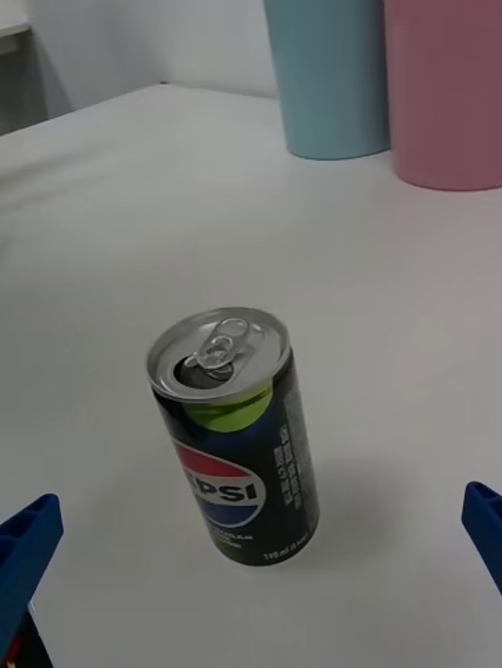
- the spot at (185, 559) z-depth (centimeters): 23.9
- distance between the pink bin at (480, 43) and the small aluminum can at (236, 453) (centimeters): 40.0
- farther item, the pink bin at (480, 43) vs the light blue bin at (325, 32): light blue bin
